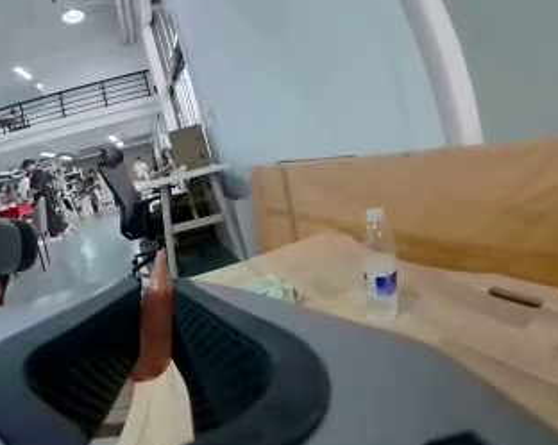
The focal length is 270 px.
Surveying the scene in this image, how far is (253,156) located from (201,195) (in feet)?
3.86

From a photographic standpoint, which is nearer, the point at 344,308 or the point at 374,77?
the point at 344,308

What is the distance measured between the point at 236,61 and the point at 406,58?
123.4 centimetres

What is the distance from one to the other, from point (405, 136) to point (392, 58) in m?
0.22

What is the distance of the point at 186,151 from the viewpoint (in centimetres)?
266.7

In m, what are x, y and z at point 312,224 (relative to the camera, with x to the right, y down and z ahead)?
(0.150, 0.009, 1.324)

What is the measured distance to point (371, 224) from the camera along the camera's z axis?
1.800 ft

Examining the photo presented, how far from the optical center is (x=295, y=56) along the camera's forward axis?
3.464 feet

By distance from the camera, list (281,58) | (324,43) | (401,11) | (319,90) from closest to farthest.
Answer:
1. (401,11)
2. (324,43)
3. (319,90)
4. (281,58)

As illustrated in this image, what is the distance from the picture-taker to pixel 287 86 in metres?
1.21

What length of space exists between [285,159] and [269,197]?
10.63 inches

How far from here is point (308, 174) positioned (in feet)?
4.08

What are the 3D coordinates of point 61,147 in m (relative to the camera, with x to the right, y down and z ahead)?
(-3.414, -1.086, 3.245)

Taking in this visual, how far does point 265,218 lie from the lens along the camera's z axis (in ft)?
5.82

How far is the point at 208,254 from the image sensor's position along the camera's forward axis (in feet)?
8.72

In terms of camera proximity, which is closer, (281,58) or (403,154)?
(403,154)

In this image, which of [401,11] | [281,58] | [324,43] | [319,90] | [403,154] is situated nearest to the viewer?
[401,11]

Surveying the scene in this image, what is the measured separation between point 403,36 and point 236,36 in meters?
1.17

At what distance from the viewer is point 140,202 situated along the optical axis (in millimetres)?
2030

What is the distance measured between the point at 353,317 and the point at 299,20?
1.02m

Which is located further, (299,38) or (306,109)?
(306,109)

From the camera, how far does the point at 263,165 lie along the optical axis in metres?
1.61

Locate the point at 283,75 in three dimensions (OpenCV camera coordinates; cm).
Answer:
(5.9, -67.5, 119.4)
